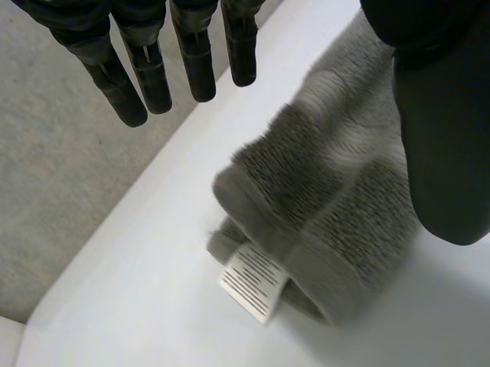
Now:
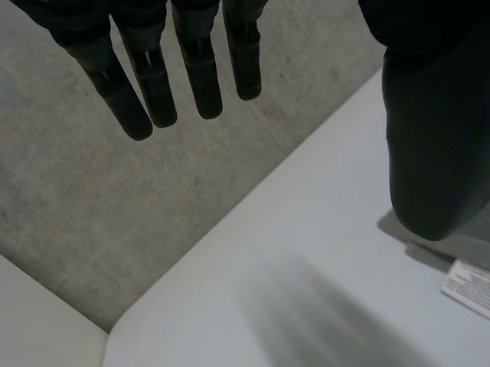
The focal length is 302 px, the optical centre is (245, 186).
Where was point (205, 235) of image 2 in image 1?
[122, 198]
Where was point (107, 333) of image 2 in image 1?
[23, 324]
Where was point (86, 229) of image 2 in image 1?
out of view
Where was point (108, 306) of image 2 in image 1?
[20, 296]
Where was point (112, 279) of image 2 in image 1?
[18, 264]
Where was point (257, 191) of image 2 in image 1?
[172, 142]
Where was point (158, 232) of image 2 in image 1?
[64, 202]
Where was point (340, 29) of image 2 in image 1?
out of view
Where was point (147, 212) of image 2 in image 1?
[45, 182]
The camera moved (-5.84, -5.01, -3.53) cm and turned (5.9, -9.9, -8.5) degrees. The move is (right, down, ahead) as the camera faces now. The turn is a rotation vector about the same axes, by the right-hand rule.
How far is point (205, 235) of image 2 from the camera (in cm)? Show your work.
Same point in image 1: (122, 198)
Lens distortion: small
Without the rotation = (122, 198) rotated by (-5.9, 9.9, 8.5) degrees = (176, 214)
Shift in x = 176 - 205 = -29 px
Pixels from centre = 176 - 245 = -69 px
Depth = (focal length * move right - pixels from centre * move ahead) / shift = (302 * (-5.84) - (-69) * (-3.53)) / (-29) = (-1763.68 - 243.57) / (-29) = -2007.25 / (-29) = 69.2 cm
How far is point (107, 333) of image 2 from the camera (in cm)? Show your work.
Same point in image 1: (23, 324)
Lens distortion: small
Without the rotation = (23, 324) rotated by (-5.9, 9.9, 8.5) degrees = (69, 317)
Shift in x = 69 - 107 = -38 px
Pixels from centre = 69 - 245 = -176 px
Depth = (focal length * move right - pixels from centre * move ahead) / shift = (302 * (-5.84) - (-176) * (-3.53)) / (-38) = (-1763.68 - 621.28) / (-38) = -2384.96 / (-38) = 62.8 cm
